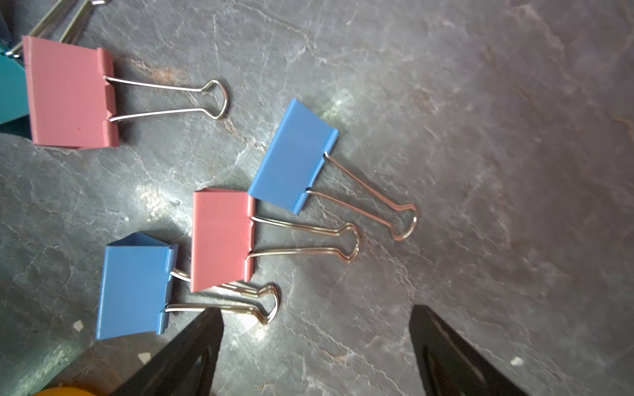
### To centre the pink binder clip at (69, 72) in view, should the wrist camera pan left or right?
Left

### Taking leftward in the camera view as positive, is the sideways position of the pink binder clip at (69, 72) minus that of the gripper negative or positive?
Positive

